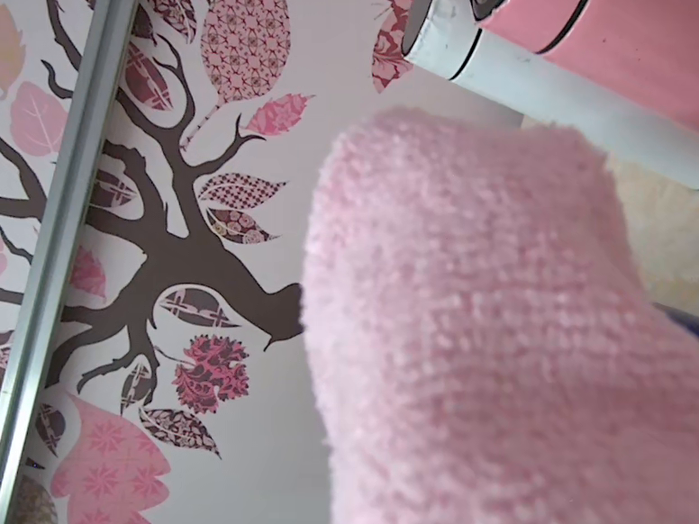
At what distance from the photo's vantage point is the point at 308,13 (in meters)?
0.737

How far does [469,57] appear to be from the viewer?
0.328 metres

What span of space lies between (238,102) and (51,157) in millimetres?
185

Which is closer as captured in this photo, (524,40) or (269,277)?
(524,40)

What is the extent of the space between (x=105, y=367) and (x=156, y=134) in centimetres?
23.8

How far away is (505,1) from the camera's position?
22.4cm

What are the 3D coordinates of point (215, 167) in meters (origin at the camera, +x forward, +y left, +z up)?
(0.734, 0.135, 0.096)

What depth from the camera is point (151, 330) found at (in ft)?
2.417

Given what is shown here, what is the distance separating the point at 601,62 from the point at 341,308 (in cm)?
22.0

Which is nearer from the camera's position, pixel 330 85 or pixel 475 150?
pixel 475 150

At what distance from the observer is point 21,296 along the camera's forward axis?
2.336 feet

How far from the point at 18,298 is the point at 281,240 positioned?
25.5 centimetres

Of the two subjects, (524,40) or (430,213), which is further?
(524,40)

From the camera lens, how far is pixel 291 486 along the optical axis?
0.774 m

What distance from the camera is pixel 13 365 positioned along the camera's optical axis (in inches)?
26.96

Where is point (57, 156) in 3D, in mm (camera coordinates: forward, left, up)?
(678, 265, 93)

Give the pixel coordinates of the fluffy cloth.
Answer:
(551, 425)

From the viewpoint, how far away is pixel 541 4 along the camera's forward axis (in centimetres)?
22.1
